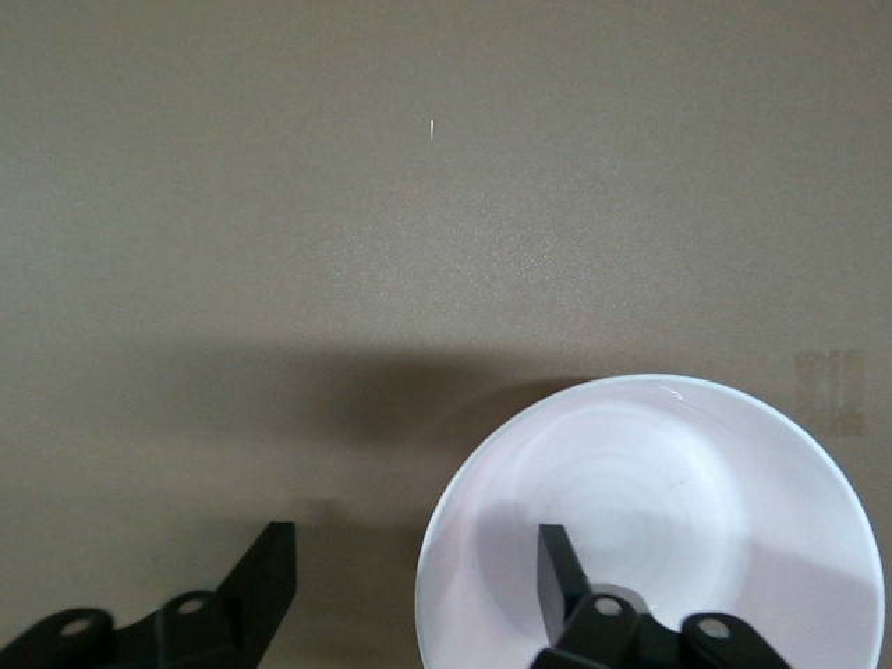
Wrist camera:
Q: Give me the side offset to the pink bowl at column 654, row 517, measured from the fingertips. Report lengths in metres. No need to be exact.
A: For the pink bowl at column 654, row 517: 0.08 m right.
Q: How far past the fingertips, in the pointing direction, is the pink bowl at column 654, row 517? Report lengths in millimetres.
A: Roughly 14 mm ahead of the tips.
